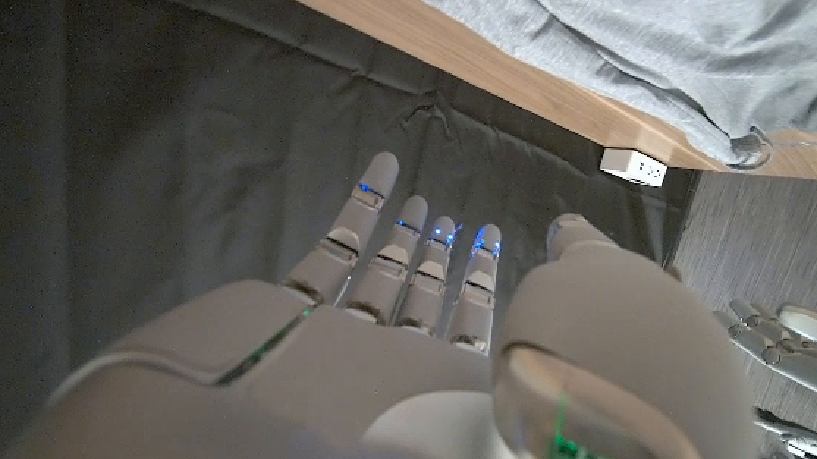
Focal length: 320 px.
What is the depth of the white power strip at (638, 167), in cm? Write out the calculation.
True size ≈ 14.3 cm
Edges: (604, 156), (664, 176)
Size in pixels = √((664 - 604)² + (176 - 156)²) = 63 px
Distance from the camera = focal length · true size / size in pixels = 320 · 14.3 / 63 = 72.6 cm
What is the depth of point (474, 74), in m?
0.48
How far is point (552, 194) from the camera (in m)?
0.67
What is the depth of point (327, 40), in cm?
43.0
